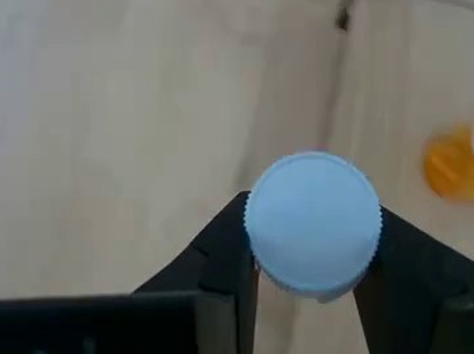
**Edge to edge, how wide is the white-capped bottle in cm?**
2.6

